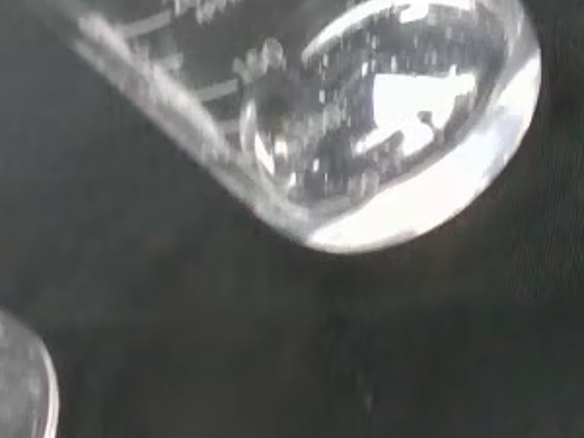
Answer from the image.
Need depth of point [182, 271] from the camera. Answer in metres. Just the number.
0.241
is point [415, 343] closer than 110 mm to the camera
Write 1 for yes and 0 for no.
0
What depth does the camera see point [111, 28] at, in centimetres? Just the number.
17.1
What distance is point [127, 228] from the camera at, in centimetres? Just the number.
25.8
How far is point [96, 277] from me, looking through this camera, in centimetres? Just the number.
25.4
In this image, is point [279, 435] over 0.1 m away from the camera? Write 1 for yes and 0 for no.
1
